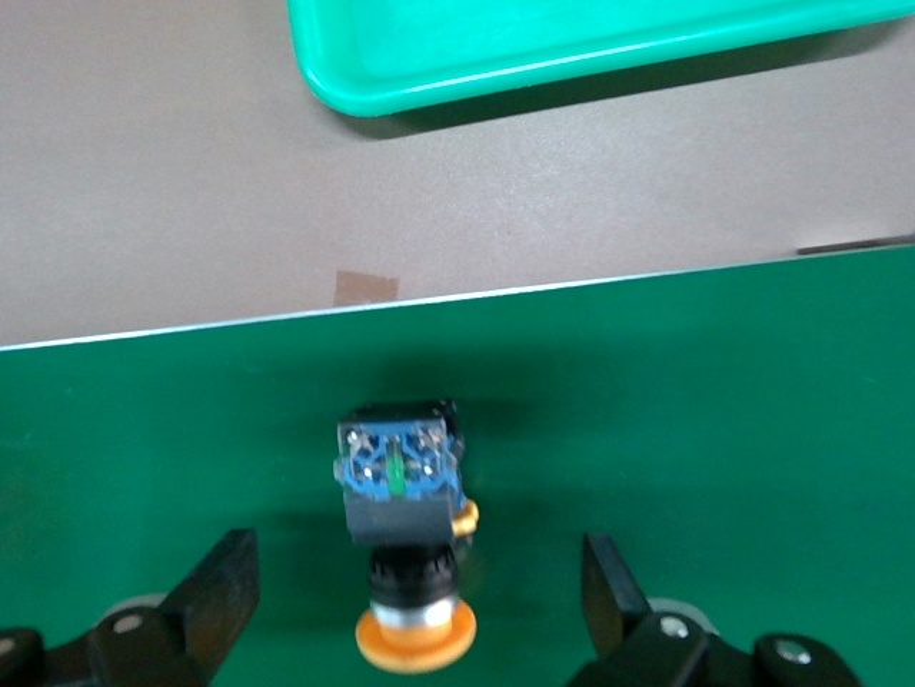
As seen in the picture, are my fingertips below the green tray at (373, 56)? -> Yes.
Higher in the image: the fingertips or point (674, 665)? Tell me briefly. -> The fingertips are higher in the image.
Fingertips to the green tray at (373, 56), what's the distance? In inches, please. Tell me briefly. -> Straight-line range from the fingertips to the green tray at (373, 56): 8.0 inches.
